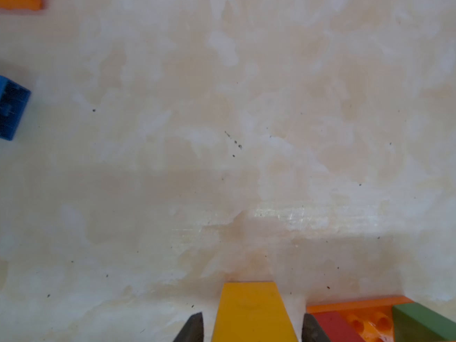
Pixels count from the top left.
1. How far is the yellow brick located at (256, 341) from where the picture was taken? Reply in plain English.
From the viewpoint of this photo, the yellow brick located at (256, 341) is 82mm away.
